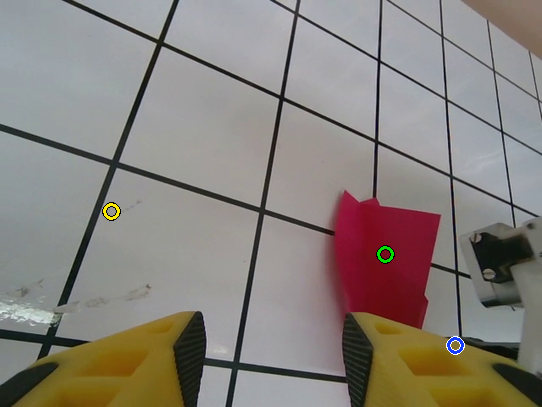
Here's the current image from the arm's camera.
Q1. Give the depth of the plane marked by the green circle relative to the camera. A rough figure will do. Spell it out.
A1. twenty-five centimetres

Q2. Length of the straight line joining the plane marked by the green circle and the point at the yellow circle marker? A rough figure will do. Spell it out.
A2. nineteen centimetres

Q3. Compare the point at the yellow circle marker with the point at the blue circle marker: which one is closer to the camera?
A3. the point at the blue circle marker

